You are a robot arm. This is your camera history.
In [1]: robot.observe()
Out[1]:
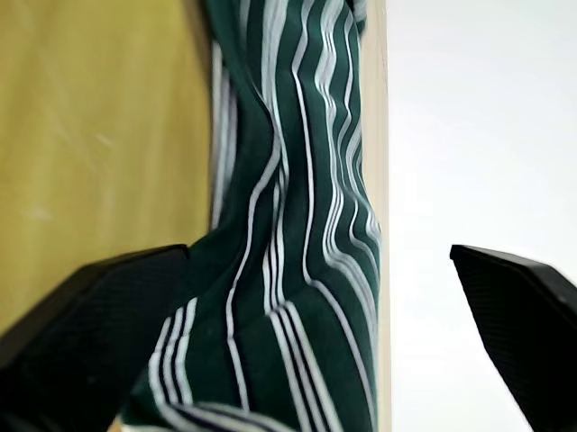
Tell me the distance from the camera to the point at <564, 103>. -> 0.570 m
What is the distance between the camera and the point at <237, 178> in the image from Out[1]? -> 0.130 m
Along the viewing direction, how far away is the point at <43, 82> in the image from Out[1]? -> 0.081 m
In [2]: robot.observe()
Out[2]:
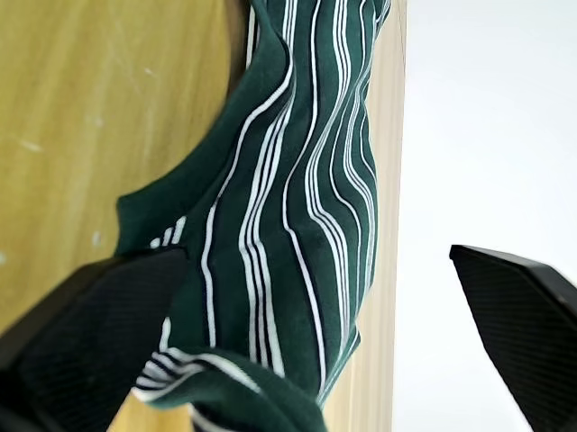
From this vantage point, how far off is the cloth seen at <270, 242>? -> 0.144 m
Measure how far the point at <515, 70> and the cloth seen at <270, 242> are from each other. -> 0.791 m
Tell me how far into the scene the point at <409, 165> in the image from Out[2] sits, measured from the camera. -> 0.680 m
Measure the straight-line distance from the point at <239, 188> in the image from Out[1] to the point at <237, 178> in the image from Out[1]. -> 0.005 m
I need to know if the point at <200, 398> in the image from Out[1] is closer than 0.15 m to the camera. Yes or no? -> yes
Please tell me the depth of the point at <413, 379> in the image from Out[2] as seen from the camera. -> 0.624 m
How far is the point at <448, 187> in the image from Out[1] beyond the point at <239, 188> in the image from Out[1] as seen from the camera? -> 0.484 m
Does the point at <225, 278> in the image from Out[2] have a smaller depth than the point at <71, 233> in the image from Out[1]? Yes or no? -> no
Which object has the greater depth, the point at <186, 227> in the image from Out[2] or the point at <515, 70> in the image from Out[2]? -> the point at <515, 70> in the image from Out[2]
